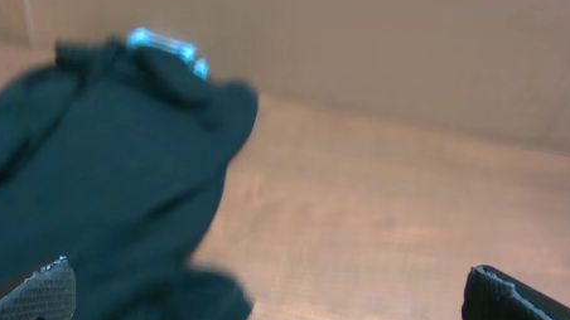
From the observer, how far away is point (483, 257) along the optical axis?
39.7cm

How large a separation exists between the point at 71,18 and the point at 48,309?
623mm

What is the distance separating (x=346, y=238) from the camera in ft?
1.26

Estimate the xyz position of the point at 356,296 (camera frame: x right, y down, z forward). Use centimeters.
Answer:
(5.5, 10.7, 32.8)

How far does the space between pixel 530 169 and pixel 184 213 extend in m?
0.48

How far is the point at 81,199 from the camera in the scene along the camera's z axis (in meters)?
0.34

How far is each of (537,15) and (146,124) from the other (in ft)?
1.68

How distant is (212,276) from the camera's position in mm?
279

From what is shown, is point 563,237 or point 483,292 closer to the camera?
point 483,292

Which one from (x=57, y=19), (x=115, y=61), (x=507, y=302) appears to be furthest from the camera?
(x=57, y=19)

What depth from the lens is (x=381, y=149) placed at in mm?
546

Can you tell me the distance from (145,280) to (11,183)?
16.8 centimetres

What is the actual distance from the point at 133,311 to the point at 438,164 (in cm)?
41.6

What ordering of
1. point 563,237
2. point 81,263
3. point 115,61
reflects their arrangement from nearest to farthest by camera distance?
1. point 81,263
2. point 563,237
3. point 115,61

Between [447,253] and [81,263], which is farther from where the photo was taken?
[447,253]

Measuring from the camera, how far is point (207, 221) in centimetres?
36.2

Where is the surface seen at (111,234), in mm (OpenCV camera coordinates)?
(-131, 56, 309)

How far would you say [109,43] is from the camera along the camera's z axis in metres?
0.56

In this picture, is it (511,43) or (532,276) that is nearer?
(532,276)

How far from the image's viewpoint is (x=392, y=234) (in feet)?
1.32

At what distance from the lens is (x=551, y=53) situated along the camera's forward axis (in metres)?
0.55

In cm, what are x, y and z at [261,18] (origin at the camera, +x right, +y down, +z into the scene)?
(-3.3, -19.9, 56.2)

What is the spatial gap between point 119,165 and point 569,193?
21.38 inches
